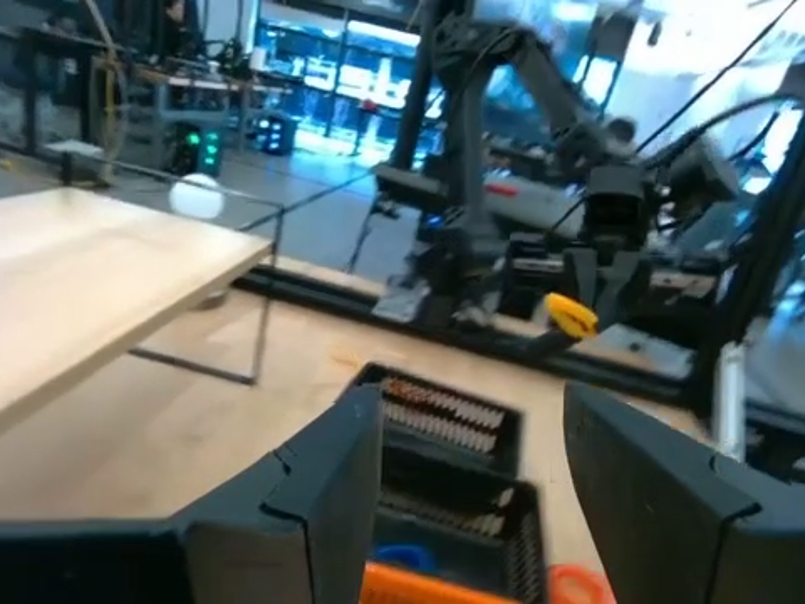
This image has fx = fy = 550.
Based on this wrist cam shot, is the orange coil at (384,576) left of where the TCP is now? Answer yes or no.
Yes.
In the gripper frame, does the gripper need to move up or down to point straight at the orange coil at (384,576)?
It's down in the gripper's frame.
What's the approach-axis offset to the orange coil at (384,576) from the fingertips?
I'd say 126 mm.
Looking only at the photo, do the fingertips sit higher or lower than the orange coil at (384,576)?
The fingertips are higher in the photo.
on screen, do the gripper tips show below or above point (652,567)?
The gripper tips appear above point (652,567) in the camera image.
